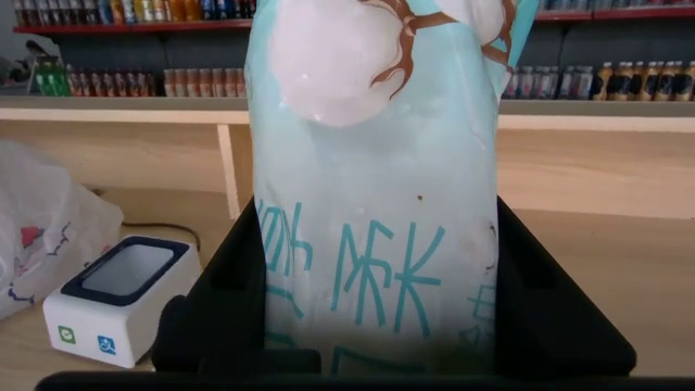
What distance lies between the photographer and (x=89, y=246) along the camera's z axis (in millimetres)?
401

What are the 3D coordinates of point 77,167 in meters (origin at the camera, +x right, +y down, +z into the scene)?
(-0.511, -0.060, 0.663)

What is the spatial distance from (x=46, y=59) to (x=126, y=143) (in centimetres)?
186.1

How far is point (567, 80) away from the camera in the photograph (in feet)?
5.296

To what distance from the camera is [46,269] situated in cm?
35.5

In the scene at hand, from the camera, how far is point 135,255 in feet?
1.041

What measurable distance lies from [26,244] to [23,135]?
454mm

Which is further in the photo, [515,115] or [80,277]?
[515,115]

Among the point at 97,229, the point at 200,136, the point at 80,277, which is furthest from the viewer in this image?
the point at 200,136

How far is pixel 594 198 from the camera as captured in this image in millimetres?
534

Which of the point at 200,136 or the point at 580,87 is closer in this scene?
the point at 200,136

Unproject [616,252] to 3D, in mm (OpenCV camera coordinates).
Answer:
(338, 67, 449)

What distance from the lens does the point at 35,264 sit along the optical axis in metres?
0.345

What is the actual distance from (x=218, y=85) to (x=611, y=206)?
1873 millimetres

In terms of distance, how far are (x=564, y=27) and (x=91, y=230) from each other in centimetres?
200.9

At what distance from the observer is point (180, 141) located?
597 mm

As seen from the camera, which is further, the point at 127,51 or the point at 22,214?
the point at 127,51

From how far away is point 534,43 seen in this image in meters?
1.710

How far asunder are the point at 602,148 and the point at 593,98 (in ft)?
4.569

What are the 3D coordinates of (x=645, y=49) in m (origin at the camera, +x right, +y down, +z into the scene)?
(1.393, -0.706, 1.663)

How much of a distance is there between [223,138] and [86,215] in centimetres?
18.3

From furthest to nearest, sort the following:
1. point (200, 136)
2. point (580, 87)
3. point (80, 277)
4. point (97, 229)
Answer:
point (580, 87)
point (200, 136)
point (97, 229)
point (80, 277)

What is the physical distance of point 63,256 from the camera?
0.371m
